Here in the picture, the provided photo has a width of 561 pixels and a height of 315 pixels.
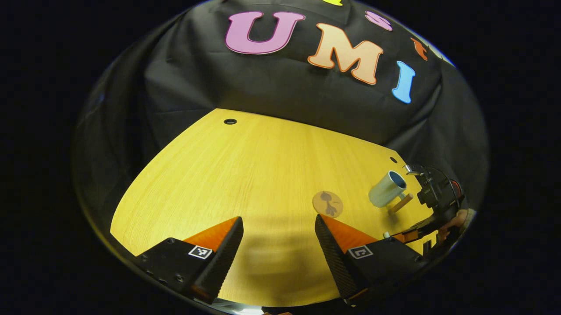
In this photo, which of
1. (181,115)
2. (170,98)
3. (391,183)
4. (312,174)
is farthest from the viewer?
(181,115)

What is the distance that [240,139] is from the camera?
43.6cm

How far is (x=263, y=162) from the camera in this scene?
14.66 inches

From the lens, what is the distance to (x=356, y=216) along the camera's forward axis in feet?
0.94

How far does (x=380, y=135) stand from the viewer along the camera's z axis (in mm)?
637

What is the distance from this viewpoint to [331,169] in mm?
417

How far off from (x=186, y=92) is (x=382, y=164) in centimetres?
97.2

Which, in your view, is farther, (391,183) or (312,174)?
(312,174)

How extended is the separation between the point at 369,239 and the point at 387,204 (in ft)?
1.09

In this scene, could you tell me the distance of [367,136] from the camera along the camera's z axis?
65.5 centimetres

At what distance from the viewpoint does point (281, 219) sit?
25.4 centimetres

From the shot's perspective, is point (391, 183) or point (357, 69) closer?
point (391, 183)

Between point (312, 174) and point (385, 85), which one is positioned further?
point (385, 85)

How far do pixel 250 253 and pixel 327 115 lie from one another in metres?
0.64

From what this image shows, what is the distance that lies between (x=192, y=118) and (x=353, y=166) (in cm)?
74.0

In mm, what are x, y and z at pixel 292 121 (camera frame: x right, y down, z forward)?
(55, -216, 635)

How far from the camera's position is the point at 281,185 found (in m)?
0.32

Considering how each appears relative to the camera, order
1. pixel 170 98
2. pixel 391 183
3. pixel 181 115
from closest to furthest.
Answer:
pixel 391 183
pixel 170 98
pixel 181 115

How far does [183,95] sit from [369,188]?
0.85 meters

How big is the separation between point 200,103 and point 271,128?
0.38 metres

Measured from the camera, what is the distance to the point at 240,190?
0.29 meters

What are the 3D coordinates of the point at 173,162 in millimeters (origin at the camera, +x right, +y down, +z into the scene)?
(-280, 3, 288)

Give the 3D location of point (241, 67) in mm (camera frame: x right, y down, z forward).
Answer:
(-162, -438, 435)
